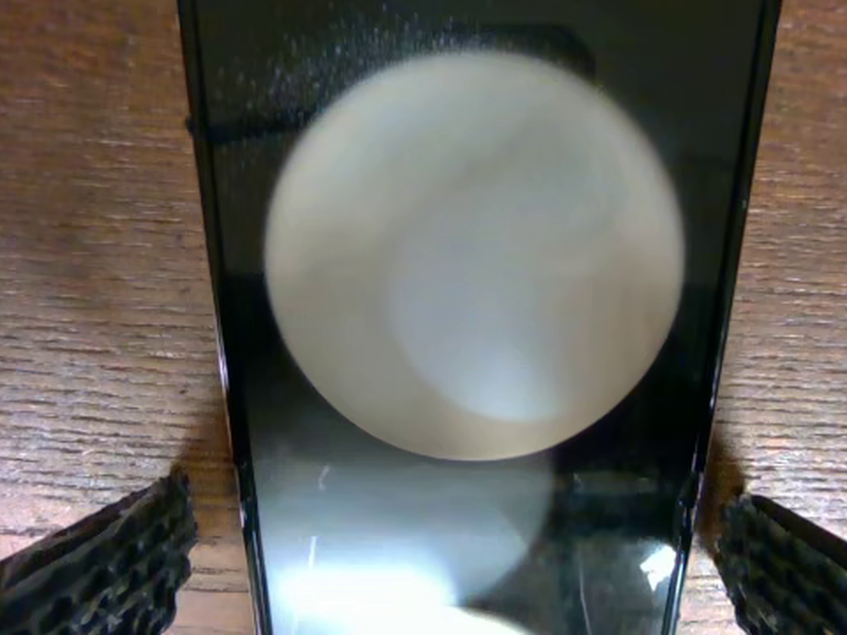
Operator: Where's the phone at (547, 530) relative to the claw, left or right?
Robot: right
